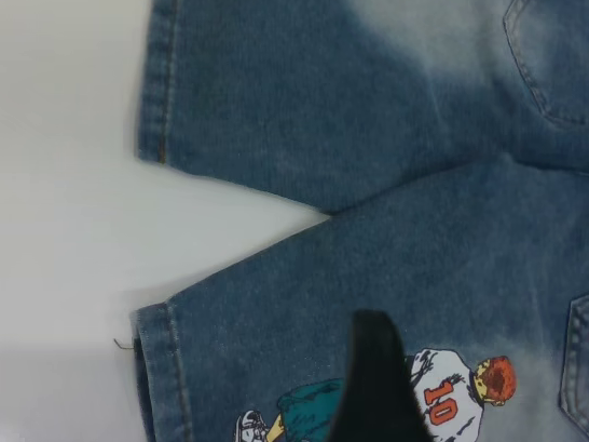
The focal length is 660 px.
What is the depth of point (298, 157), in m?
0.379
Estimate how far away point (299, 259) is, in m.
0.367
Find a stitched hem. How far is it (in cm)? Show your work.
Location: (156, 93)
Opposite edges: (147, 52), (174, 54)
Size in the image = √((174 − 147)² + (54 − 52)²) = 27 px
Real size ≈ 1.5 cm
Depth = focal length × real size / size in the image = 660 × 1.5 / 27 = 36.7 cm
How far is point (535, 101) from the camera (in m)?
0.435
